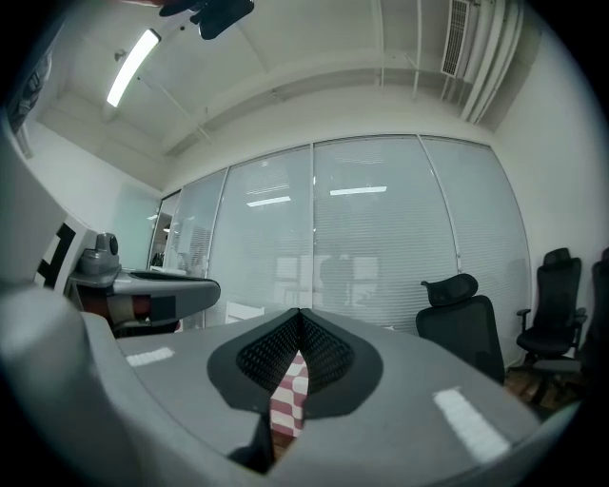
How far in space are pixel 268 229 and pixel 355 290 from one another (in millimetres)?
803

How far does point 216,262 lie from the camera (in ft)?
4.105

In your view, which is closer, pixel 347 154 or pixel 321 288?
pixel 321 288

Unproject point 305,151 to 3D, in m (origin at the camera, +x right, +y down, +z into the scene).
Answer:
(0.017, -0.859, 1.255)

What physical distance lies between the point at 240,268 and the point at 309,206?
2.551 ft

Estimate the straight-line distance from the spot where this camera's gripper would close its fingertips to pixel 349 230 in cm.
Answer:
93.6

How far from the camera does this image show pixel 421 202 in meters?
0.862

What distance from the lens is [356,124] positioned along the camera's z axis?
1177 mm

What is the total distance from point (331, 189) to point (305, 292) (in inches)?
31.49

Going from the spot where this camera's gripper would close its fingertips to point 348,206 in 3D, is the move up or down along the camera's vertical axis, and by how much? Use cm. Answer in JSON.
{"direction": "up", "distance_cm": 30.3}

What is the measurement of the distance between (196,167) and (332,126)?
2096 millimetres

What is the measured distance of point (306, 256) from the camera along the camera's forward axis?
101.9 centimetres

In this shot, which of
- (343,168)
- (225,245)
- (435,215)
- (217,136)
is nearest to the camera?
(435,215)

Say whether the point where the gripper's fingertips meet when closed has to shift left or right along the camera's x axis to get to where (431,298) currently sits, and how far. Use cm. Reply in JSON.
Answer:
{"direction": "right", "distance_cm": 57.2}

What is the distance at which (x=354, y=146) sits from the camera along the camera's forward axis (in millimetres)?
1124

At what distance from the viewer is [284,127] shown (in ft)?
4.691

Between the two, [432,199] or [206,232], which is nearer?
[432,199]

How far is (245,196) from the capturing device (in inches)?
52.34

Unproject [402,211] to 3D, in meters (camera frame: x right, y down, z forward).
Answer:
(0.692, -0.206, 0.892)

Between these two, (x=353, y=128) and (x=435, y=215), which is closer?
(x=435, y=215)

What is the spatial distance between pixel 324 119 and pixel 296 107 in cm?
54.4

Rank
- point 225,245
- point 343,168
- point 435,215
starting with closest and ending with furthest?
point 435,215, point 343,168, point 225,245

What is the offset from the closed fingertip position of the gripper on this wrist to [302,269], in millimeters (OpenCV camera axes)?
(-8, 153, 900)

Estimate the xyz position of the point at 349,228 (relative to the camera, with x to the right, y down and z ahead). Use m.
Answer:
(0.319, -0.084, 0.979)

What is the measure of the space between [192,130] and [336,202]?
108.21 inches

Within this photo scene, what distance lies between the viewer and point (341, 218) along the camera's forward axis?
101.4 cm

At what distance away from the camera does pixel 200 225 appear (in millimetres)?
1449
